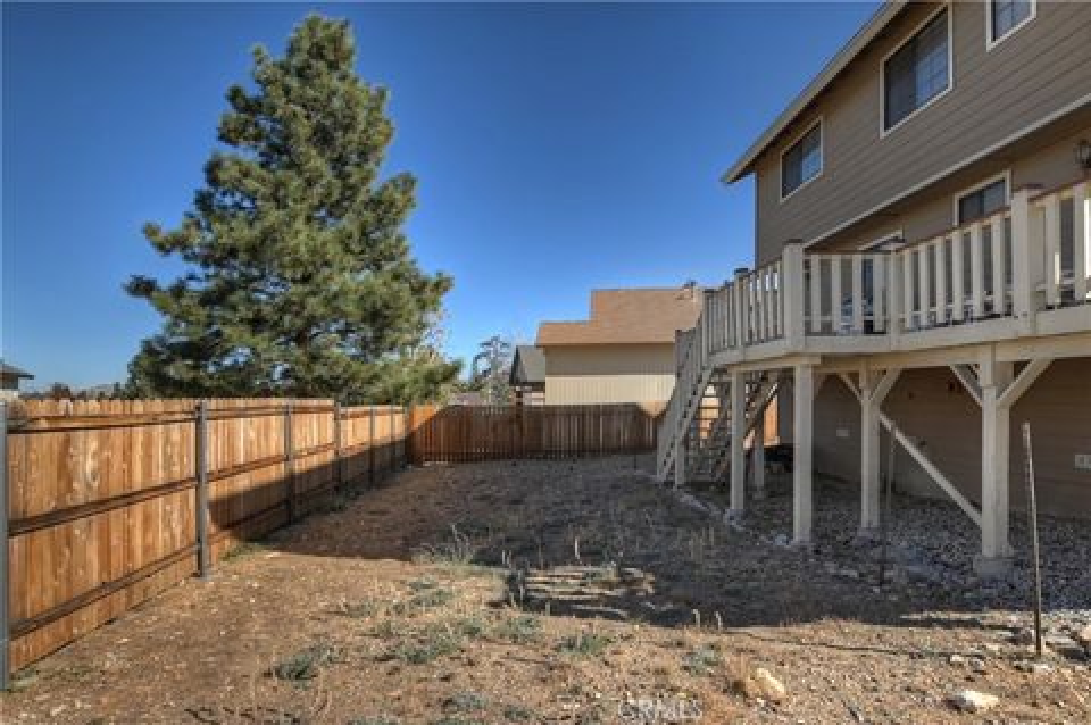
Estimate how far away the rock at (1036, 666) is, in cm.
377.5
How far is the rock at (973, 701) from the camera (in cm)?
334.2
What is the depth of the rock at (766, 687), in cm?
353.4
